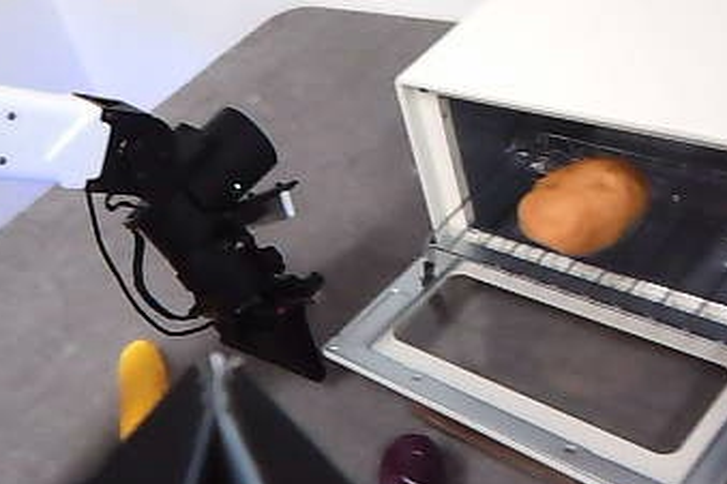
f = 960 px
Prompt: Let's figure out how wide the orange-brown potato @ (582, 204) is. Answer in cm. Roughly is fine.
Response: Approximately 6 centimetres.

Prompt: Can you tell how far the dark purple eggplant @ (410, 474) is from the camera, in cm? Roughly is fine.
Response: Approximately 66 centimetres.

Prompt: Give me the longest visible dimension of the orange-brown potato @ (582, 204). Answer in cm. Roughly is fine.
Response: Approximately 9 centimetres.

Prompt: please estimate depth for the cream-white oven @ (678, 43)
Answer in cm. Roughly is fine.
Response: Approximately 65 centimetres.

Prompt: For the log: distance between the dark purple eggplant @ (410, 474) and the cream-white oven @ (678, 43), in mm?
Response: Approximately 342 millimetres.

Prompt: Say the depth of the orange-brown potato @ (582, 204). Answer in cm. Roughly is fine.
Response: Approximately 68 centimetres.

